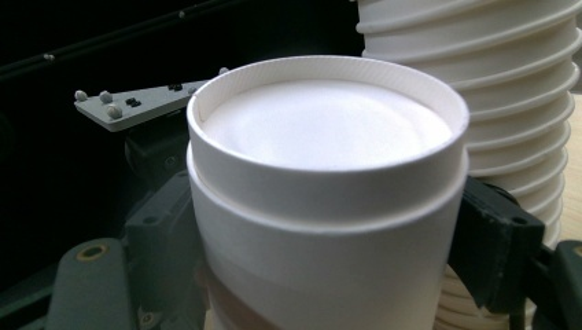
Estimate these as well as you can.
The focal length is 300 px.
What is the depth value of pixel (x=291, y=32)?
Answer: 128.8 centimetres.
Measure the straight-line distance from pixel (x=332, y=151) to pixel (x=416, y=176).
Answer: 2.1 centimetres.
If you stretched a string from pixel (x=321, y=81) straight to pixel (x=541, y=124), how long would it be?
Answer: 9.4 centimetres.
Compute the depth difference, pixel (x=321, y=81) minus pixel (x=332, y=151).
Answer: 2.5 centimetres.
